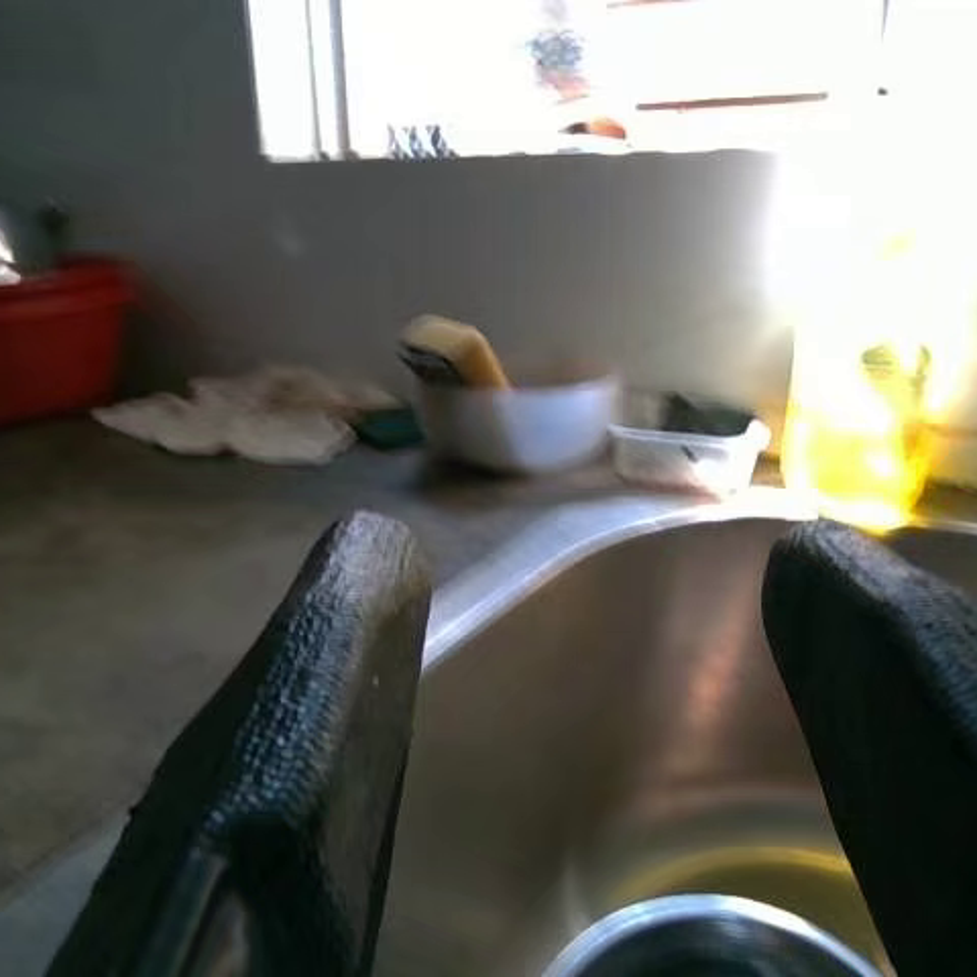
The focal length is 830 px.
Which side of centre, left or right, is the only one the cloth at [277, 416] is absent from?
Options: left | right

right

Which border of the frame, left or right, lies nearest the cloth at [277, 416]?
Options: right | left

left

